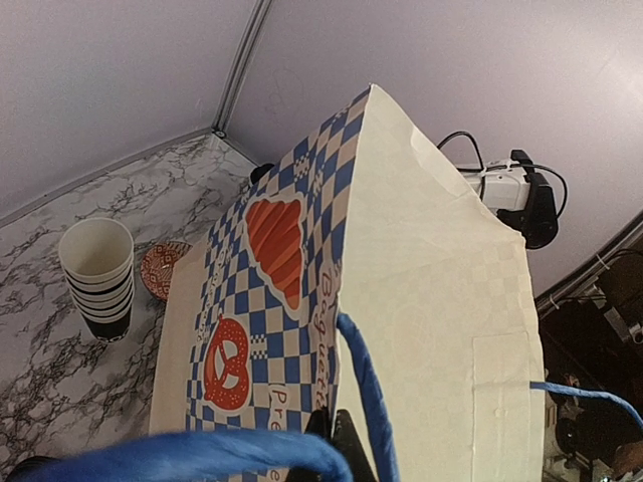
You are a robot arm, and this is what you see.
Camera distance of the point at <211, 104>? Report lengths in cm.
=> 85.1 cm
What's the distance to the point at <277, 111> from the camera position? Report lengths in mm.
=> 849 mm
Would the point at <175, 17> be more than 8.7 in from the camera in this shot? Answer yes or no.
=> yes
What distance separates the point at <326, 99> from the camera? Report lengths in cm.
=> 77.6 cm
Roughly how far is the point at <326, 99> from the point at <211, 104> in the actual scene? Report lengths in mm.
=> 330 mm
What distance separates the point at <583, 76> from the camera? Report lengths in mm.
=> 491 mm
